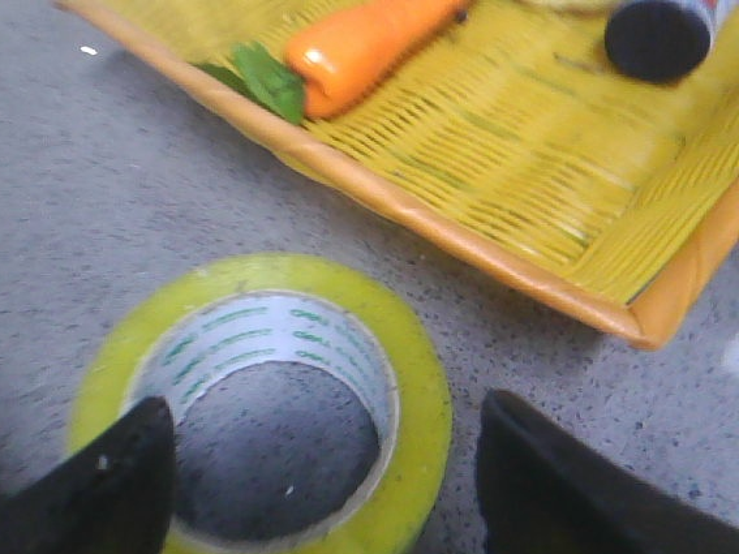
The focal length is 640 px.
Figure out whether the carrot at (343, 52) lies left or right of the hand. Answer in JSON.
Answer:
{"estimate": "right"}
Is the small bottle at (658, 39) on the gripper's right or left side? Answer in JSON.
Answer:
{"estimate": "right"}
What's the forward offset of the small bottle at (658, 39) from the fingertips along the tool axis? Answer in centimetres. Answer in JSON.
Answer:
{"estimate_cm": 22.1}
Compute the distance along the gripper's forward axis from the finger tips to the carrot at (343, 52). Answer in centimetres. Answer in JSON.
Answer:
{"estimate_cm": 21.1}
